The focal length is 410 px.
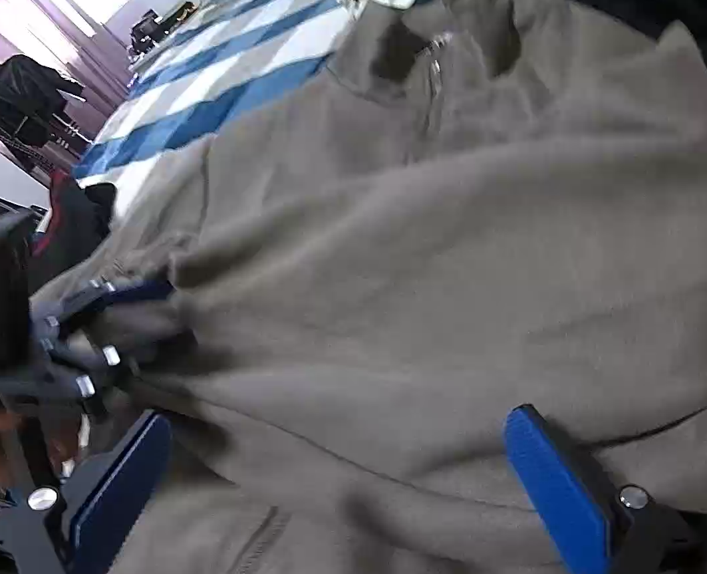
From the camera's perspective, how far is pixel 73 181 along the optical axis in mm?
564

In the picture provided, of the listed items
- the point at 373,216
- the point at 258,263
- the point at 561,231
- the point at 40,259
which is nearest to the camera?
the point at 561,231

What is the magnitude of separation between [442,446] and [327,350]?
8.0cm

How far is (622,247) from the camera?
14.7 cm

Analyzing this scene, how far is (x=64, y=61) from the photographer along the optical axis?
9.756 ft

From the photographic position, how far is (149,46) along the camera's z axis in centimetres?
165.8

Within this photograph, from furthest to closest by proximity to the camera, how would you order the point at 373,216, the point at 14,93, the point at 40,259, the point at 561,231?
the point at 14,93 > the point at 40,259 > the point at 373,216 > the point at 561,231

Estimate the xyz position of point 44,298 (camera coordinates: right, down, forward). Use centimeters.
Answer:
(-41.0, 1.2, 42.9)

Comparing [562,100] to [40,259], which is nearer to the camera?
[562,100]

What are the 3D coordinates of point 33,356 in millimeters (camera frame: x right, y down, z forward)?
(-177, 37, 173)

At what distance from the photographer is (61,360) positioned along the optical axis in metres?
0.17

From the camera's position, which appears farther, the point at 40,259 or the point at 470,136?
the point at 40,259

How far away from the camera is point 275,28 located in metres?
0.71

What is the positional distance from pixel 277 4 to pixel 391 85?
2.573 feet

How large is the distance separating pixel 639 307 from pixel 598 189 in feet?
0.19

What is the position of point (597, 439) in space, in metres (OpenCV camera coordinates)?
(0.095, 0.058, 0.129)

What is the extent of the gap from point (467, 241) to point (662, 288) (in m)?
0.09

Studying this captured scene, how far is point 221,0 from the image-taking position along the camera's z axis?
1232mm

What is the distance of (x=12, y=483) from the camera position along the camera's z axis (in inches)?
7.16

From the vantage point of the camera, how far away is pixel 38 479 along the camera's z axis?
0.19 metres

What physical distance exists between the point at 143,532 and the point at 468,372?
22.5 cm

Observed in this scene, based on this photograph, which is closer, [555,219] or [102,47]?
[555,219]

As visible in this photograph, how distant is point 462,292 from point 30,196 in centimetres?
286.8
